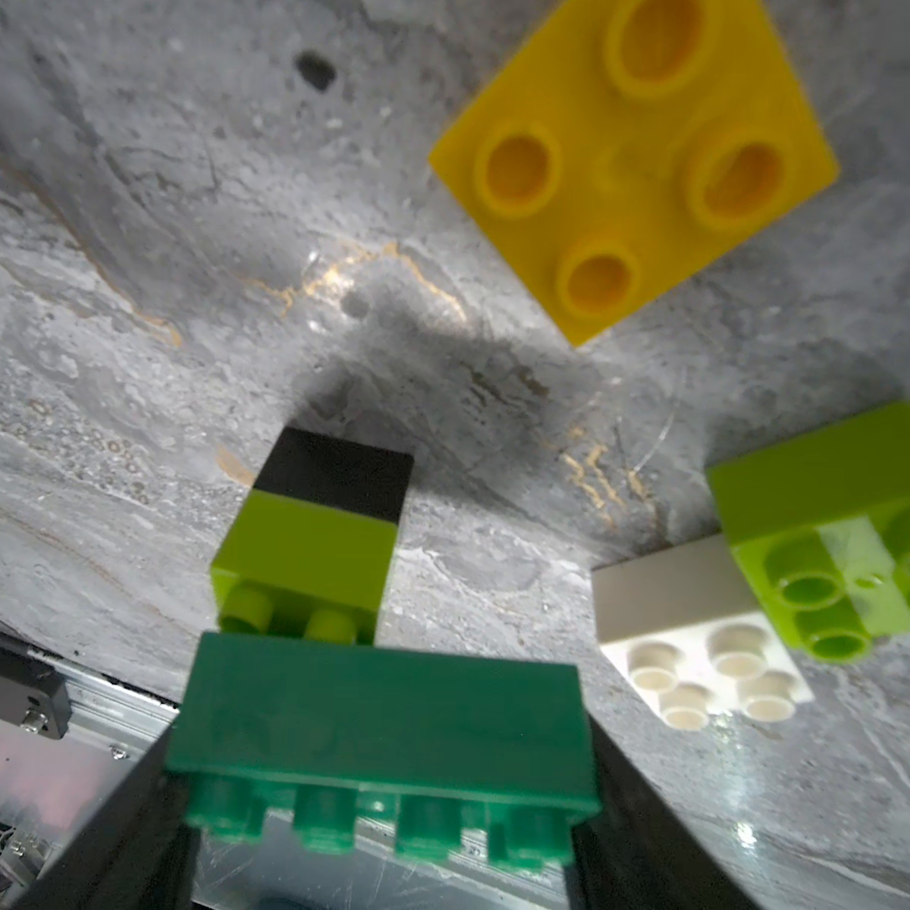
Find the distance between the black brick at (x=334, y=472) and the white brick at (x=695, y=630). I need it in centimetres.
7.9

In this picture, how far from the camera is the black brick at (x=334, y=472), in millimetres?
107

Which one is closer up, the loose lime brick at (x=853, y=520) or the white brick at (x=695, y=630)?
loose lime brick

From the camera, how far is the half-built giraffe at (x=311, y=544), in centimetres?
9.3

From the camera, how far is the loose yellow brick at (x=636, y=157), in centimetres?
5.6

